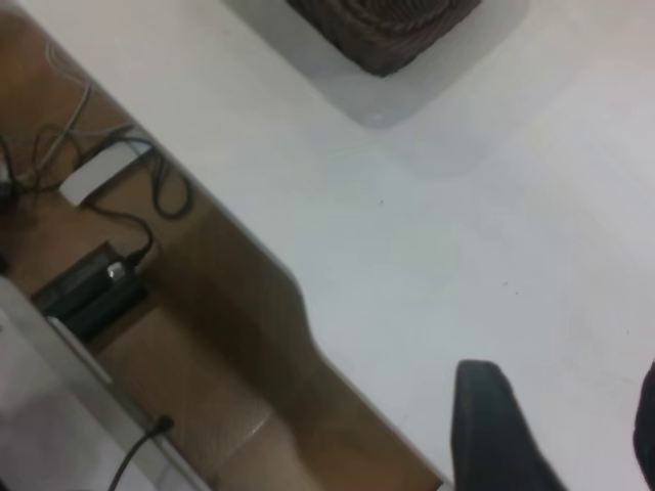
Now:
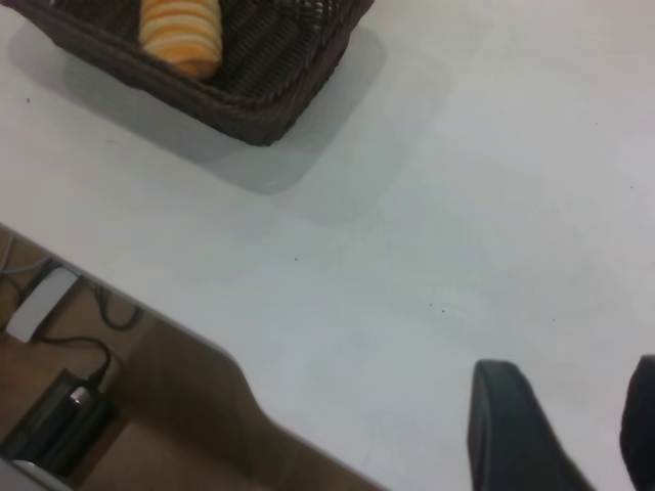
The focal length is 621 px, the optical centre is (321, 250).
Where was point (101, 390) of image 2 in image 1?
[137, 270]
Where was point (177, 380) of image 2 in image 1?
[209, 280]
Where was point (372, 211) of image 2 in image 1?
[471, 172]
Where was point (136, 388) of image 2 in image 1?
[169, 277]
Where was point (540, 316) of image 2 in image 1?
[618, 325]
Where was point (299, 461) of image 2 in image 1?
[305, 388]
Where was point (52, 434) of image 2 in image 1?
[83, 299]
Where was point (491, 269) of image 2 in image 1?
[580, 264]
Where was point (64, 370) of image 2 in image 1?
[106, 243]
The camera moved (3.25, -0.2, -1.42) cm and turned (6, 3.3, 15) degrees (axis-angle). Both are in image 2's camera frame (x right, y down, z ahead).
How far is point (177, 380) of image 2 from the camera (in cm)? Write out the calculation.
Same point in image 1: (209, 280)
Lens distortion: small
Without the rotation = (209, 280) rotated by (-6, -3.3, -15) degrees = (191, 379)
Disparity in x = 191 − 177 = 14 px
Pixels from centre = 191 − 321 = -130 px
Depth = (focal length × move right − pixels from centre × move ahead) / disparity = (621 × 3.25 − (-130) × (-1.42)) / 14 = (2018.25 − 184.6) / 14 = 1833.65 / 14 = 131.0 cm
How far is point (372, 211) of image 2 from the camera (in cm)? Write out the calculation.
Same point in image 1: (471, 172)
Lens distortion: small
Without the rotation = (471, 172) rotated by (-6, -3.3, -15) degrees = (416, 207)
Disparity in x = 416 − 372 = 44 px
Pixels from centre = 416 − 321 = 95 px
Depth = (focal length × move right − pixels from centre × move ahead) / disparity = (621 × 3.25 − 95 × (-1.42)) / 44 = (2018.25 − (-134.9)) / 44 = 2153.15 / 44 = 48.9 cm
